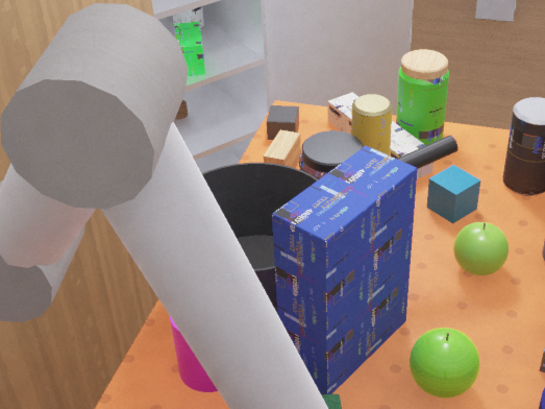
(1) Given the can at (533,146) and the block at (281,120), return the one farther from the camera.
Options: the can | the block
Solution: the block
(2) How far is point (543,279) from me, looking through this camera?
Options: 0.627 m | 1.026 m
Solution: 1.026 m
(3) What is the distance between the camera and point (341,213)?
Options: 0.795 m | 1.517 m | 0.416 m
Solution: 0.795 m
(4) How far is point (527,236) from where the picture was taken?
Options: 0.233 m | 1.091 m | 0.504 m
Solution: 1.091 m
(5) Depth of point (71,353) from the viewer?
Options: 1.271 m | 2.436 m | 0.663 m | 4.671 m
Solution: 1.271 m
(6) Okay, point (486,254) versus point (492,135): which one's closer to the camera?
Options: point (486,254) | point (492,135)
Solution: point (486,254)
